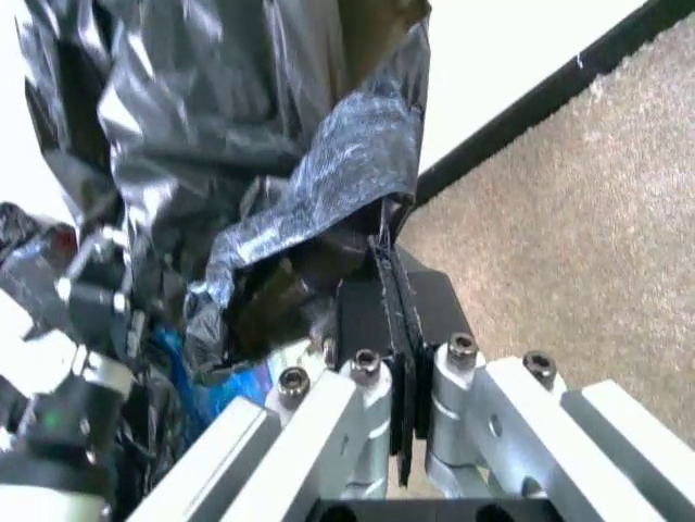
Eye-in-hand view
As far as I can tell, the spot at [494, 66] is 49.9 cm from the camera.
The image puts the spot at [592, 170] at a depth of 48.2 cm.
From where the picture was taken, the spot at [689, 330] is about 37.5 cm away.
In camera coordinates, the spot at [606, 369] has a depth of 41.3 cm.
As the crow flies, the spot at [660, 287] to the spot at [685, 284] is 2.1 cm.
